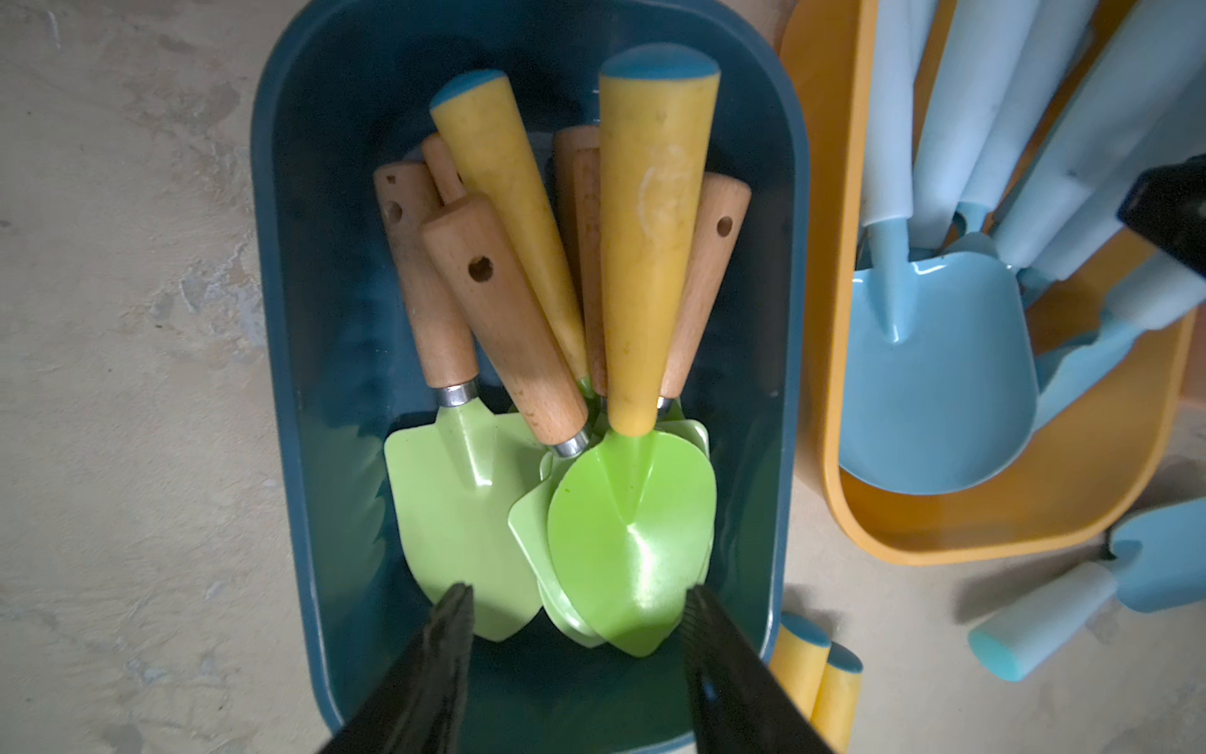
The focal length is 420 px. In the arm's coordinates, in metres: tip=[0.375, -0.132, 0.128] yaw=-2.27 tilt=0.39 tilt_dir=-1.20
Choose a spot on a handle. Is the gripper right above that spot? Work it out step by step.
Handle: at (408, 200)
Spot straight below the gripper: (551, 483)
Offset right in the image ≈ -0.048 m
Offset up in the image ≈ 0.099 m
Image right, in the arm's axes = (cos(yaw), sin(yaw)) = (cos(-2.27), sin(-2.27)) = (-0.644, -0.765)
Image up, in the arm's axes = (-sin(yaw), cos(yaw)) = (0.765, -0.644)
Move = offset right · image right + offset up · image up = -0.048 · (-0.644, -0.765) + 0.099 · (0.765, -0.644) = (0.107, -0.027) m
Goal = tip + move = (0.375, -0.132) + (0.107, -0.027) = (0.482, -0.159) m
Length of the move = √(0.107² + (-0.027)²) = 0.110 m
Lined up (within 0.02 m)? 0.110 ≥ 0.02, so no
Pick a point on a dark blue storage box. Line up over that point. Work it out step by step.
Dark blue storage box: at (362, 61)
Spot straight below the gripper: (551, 483)
Offset right in the image ≈ -0.055 m
Offset up in the image ≈ 0.131 m
Image right, in the arm's axes = (cos(yaw), sin(yaw)) = (cos(-2.27), sin(-2.27)) = (-0.644, -0.765)
Image up, in the arm's axes = (-sin(yaw), cos(yaw)) = (0.765, -0.644)
Move = offset right · image right + offset up · image up = -0.055 · (-0.644, -0.765) + 0.131 · (0.765, -0.644) = (0.136, -0.042) m
Goal = tip + move = (0.375, -0.132) + (0.136, -0.042) = (0.511, -0.174) m
Length of the move = √(0.136² + (-0.042)²) = 0.142 m
Lined up already (within 0.02 m)? 0.142 ≥ 0.02, so no
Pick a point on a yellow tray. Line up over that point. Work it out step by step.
Yellow tray: at (1082, 472)
Spot straight below the gripper: (551, 483)
Offset right in the image ≈ 0.237 m
Offset up in the image ≈ -0.007 m, ignoring height (the point only appears above the landing spot because of the viewpoint)
Image right, in the arm's axes = (cos(yaw), sin(yaw)) = (cos(-2.27), sin(-2.27)) = (-0.644, -0.765)
Image up, in the arm's axes = (-sin(yaw), cos(yaw)) = (0.765, -0.644)
Move = offset right · image right + offset up · image up = 0.237 · (-0.644, -0.765) + (-0.007) · (0.765, -0.644) = (-0.158, -0.177) m
Goal = tip + move = (0.375, -0.132) + (-0.158, -0.177) = (0.217, -0.309) m
Length of the move = √((-0.158)² + (-0.177)²) = 0.237 m
Lined up already (within 0.02 m)? 0.237 ≥ 0.02, so no
